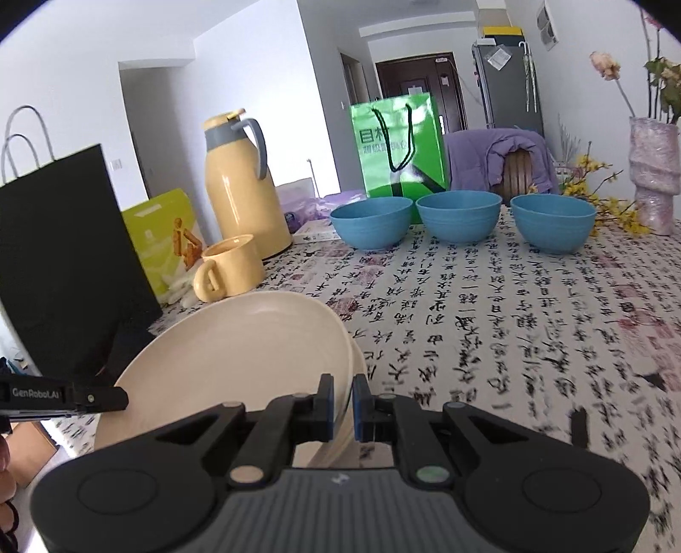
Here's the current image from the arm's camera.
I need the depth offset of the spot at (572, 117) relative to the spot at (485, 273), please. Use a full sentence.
The depth of the spot at (572, 117) exceeds that of the spot at (485, 273) by 1031 millimetres.
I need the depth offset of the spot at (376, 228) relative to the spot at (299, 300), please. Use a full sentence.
The depth of the spot at (376, 228) exceeds that of the spot at (299, 300) by 282 millimetres.
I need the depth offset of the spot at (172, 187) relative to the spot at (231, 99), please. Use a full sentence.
The depth of the spot at (172, 187) exceeds that of the spot at (231, 99) by 911 millimetres.
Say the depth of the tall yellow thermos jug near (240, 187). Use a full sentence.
The tall yellow thermos jug near (240, 187) sits 562 millimetres from the camera.
